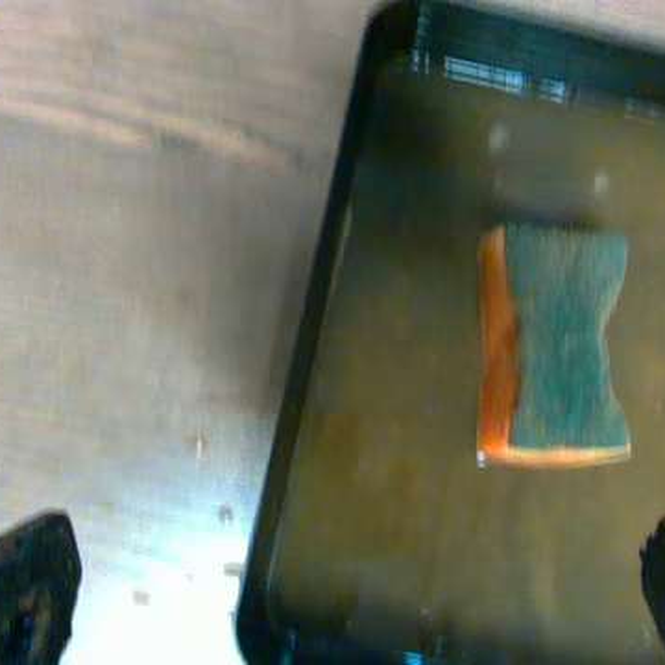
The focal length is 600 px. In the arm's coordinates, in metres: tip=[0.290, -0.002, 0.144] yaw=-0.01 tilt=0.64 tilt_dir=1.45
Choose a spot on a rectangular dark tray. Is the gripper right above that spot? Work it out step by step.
Rectangular dark tray: pixel (322, 370)
Where the gripper would land: (327, 485)
Gap right in the image ~ -0.003 m
Gap up in the image ~ 0.047 m
Image right, in the arm's axes = (cos(yaw), sin(yaw)) = (cos(-0.01), sin(-0.01)) = (1.000, -0.010)
Image up, in the arm's axes = (-sin(yaw), cos(yaw)) = (0.010, 1.000)
Move = gap right * image right + gap up * image up = -0.003 * (1.000, -0.010) + 0.047 * (0.010, 1.000) = (-0.003, 0.047) m
Goal = tip + move = (0.290, -0.002) + (-0.003, 0.047) = (0.287, 0.045) m
Distance to move = sqrt((-0.003)**2 + 0.047**2) = 0.047 m
Lined up (within 0.02 m)? 0.047 >= 0.02, so no
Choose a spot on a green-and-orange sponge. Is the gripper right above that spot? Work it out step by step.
Green-and-orange sponge: pixel (555, 344)
Where the gripper would land: (327, 485)
Gap right in the image ~ 0.084 m
Gap up in the image ~ 0.055 m
Image right, in the arm's axes = (cos(yaw), sin(yaw)) = (cos(-0.01), sin(-0.01)) = (1.000, -0.010)
Image up, in the arm's axes = (-sin(yaw), cos(yaw)) = (0.010, 1.000)
Move = gap right * image right + gap up * image up = 0.084 * (1.000, -0.010) + 0.055 * (0.010, 1.000) = (0.085, 0.054) m
Goal = tip + move = (0.290, -0.002) + (0.085, 0.054) = (0.375, 0.052) m
Distance to move = sqrt(0.085**2 + 0.054**2) = 0.101 m
Lined up (within 0.02 m)? 0.101 >= 0.02, so no
